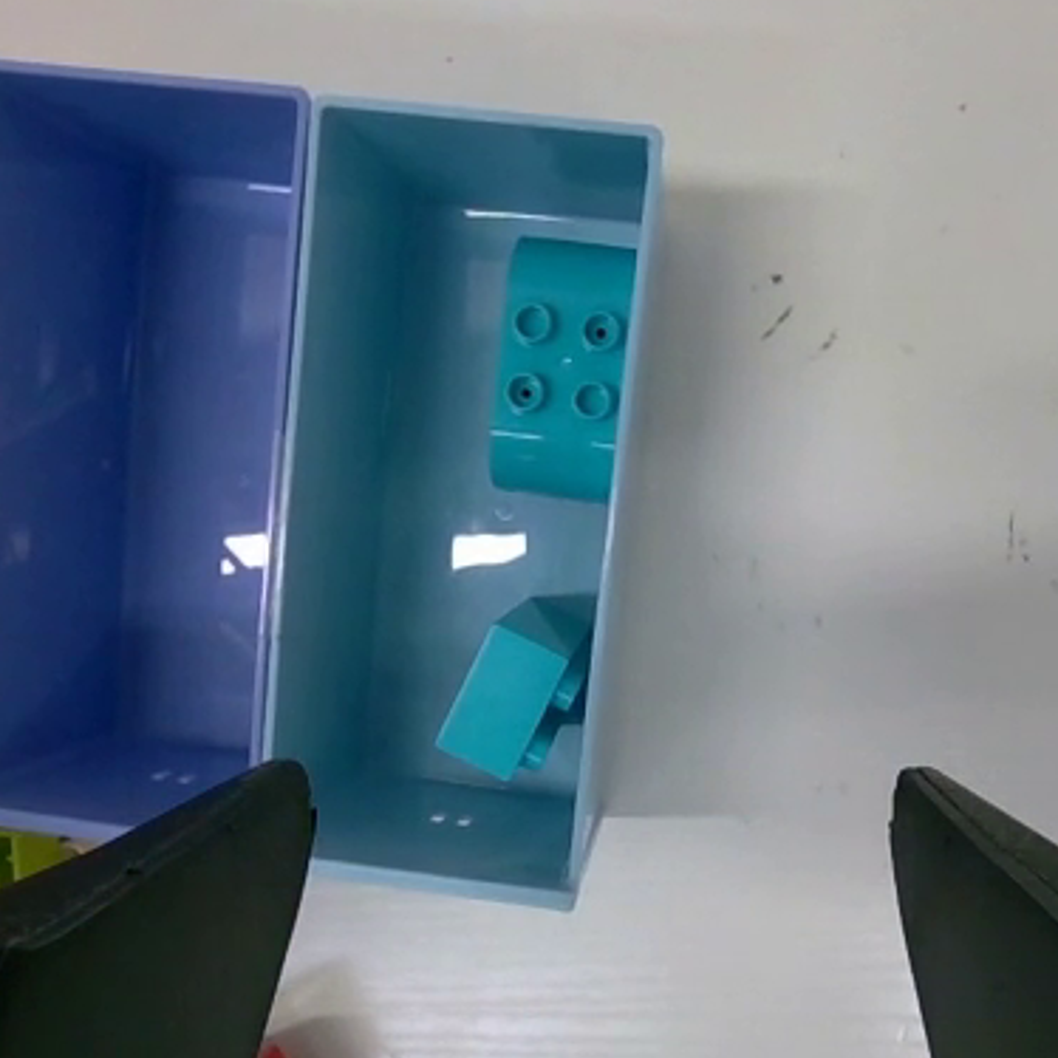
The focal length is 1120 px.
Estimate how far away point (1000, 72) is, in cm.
28.7
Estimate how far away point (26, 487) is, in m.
0.27
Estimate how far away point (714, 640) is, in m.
0.31
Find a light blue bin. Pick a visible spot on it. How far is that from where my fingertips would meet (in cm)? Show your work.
Where the fingertips would meet: at (595, 791), depth ≈ 14.9 cm
Light blue bin: at (403, 558), depth ≈ 31.0 cm
Ahead = object depth - fingertip depth = 31.0 - 14.9 = 16.1 cm
Right of the fingertips ≈ -6.0 cm
Down from the fingertips ≈ -4.4 cm
Distance = sqrt(ahead^2 + right^2 + down^2) = sqrt(16.1^2 + (-6.0)^2 + (-4.4)^2) = 17.7 cm
